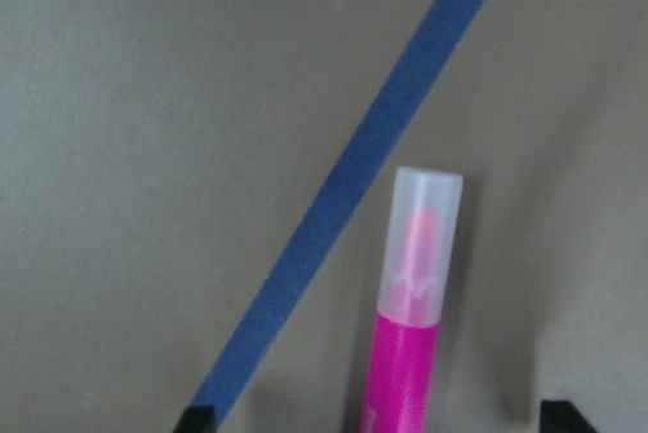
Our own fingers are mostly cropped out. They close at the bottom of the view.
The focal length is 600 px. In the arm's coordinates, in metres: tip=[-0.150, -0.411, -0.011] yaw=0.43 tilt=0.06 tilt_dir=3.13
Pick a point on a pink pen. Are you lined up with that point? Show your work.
Pink pen: pixel (426, 197)
Where the gripper would land: (374, 423)
Gap right in the image ≈ 0.013 m
Gap up in the image ≈ 0.061 m
Image right, in the arm's axes = (cos(yaw), sin(yaw)) = (cos(0.43), sin(0.43)) = (0.909, 0.417)
Image up, in the arm's axes = (-sin(yaw), cos(yaw)) = (-0.417, 0.909)
Move = gap right · image right + gap up · image up = 0.013 · (0.909, 0.417) + 0.061 · (-0.417, 0.909) = (-0.014, 0.061) m
Goal = tip + move = (-0.150, -0.411) + (-0.014, 0.061) = (-0.164, -0.350) m
Distance to move = √((-0.014)² + 0.061²) = 0.063 m
Lined up (within 0.02 m)? 0.063 ≥ 0.02, so no
